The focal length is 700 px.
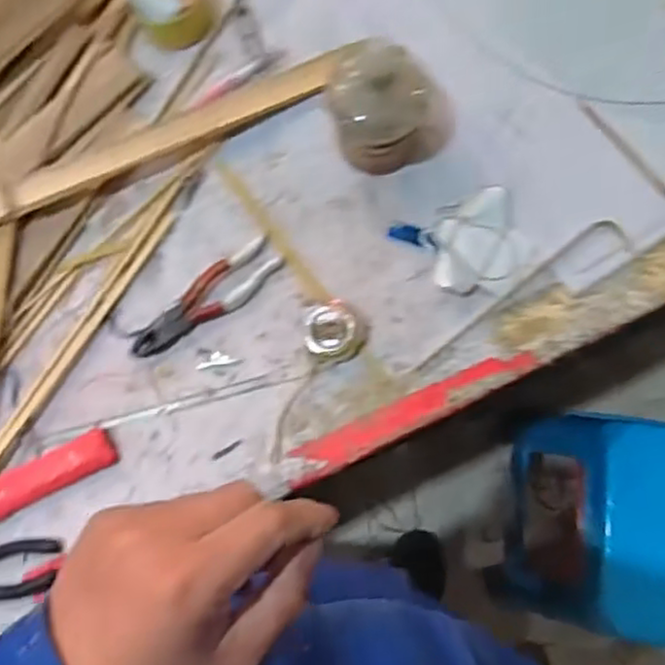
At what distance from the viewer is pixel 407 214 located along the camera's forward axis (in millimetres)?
716

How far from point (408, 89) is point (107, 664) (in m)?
0.551

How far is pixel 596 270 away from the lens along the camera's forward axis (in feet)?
2.274

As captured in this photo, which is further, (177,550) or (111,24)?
(111,24)

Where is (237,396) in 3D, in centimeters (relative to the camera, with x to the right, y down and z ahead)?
(-9.5, 6.4, 69.7)

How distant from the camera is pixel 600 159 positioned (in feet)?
2.385

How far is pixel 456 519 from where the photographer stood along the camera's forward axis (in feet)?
4.489

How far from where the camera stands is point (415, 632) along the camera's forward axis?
360 mm

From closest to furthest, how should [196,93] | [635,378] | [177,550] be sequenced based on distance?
[177,550] < [196,93] < [635,378]

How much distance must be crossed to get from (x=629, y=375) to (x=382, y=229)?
0.922m

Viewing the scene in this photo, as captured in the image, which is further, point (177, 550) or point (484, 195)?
point (484, 195)

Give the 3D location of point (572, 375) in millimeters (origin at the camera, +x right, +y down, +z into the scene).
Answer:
(504, 91, 1469)

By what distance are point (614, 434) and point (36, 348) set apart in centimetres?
70.6

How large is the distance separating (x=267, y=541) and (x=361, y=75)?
0.503 m

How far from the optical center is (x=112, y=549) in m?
0.277

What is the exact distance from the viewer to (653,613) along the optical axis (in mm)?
864

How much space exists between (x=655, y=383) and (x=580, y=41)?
2.796 feet

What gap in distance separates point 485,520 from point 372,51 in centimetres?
96.5

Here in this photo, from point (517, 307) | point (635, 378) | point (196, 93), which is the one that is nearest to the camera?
point (517, 307)

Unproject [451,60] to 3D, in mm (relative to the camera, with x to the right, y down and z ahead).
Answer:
(130, -298, 765)

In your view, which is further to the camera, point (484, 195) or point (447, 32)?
point (447, 32)

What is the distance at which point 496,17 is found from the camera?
0.783 m

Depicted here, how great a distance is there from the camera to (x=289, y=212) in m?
0.734
